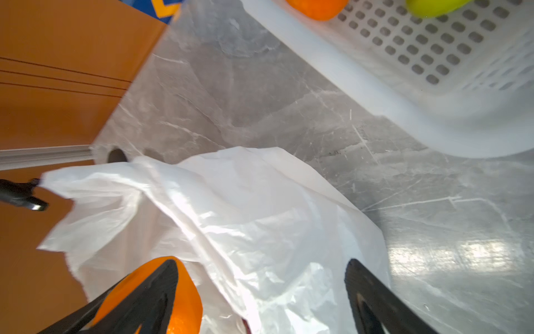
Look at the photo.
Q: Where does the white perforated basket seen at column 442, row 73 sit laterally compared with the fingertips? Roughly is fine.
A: right 7 inches
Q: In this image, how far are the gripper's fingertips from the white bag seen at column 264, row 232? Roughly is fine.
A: around 2 inches
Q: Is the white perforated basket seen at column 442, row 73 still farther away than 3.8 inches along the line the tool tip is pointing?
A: yes
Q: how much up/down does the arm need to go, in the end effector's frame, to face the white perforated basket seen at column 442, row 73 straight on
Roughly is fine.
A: up 3 inches
